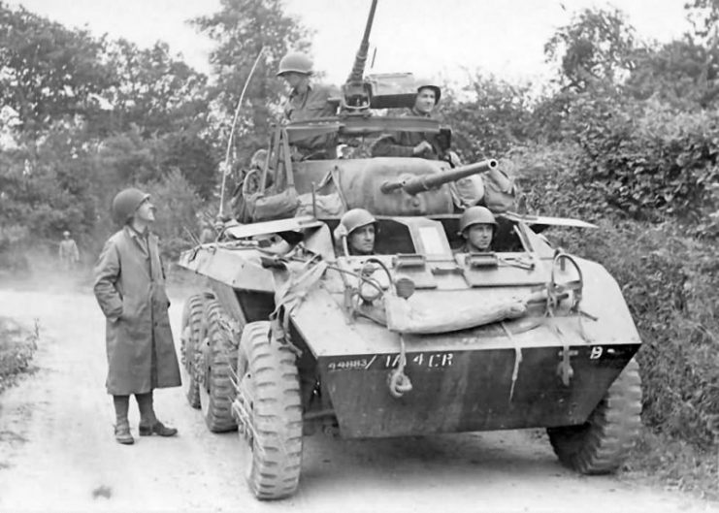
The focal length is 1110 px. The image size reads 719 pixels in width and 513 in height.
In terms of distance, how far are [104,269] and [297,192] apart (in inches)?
66.4

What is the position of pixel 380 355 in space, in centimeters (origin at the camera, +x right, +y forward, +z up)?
(12, 633, -56)

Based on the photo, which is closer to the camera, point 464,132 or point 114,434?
point 114,434

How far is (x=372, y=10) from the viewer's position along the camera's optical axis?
8727 millimetres

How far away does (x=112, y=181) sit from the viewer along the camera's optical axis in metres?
31.1

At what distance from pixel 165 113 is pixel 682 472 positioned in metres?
29.7

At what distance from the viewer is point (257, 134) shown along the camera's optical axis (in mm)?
25875

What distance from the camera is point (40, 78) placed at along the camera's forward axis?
32531mm

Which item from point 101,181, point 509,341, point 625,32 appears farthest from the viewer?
point 101,181

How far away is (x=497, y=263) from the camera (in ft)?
23.7

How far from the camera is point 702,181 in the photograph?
9484 mm

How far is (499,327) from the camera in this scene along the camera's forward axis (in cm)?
670

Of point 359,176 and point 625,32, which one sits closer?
point 359,176

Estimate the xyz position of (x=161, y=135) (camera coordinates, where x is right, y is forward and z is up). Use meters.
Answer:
(-6.06, 34.12, 3.72)

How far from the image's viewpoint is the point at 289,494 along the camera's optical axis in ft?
22.1

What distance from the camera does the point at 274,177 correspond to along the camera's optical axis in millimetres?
9039

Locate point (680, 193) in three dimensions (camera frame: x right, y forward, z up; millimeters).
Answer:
(2888, 10016, 567)

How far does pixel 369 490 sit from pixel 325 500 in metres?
0.36

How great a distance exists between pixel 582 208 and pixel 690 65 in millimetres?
16054

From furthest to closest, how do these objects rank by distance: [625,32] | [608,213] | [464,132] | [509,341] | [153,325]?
[625,32] > [464,132] > [608,213] > [153,325] > [509,341]

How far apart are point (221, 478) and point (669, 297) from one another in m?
3.58

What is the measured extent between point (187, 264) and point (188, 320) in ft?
2.82

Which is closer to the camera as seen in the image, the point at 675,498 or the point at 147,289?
the point at 675,498
